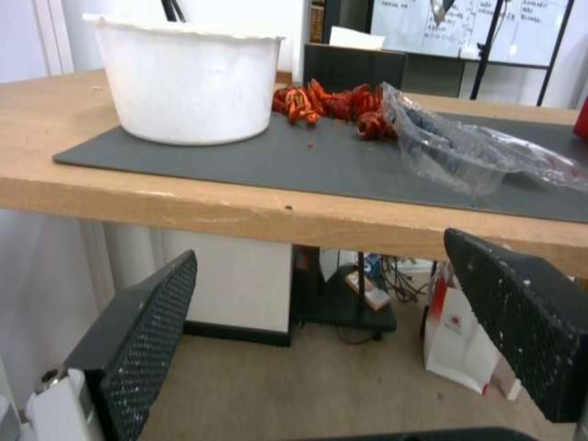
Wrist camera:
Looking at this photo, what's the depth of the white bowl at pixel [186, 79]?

0.293 meters

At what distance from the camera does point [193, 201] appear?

0.235 meters

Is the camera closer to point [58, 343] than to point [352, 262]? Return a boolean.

true

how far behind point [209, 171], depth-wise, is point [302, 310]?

0.956 meters

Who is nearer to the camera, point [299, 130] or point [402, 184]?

point [402, 184]

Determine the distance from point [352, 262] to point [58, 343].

1.141 meters

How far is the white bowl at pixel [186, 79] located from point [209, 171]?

0.076 meters

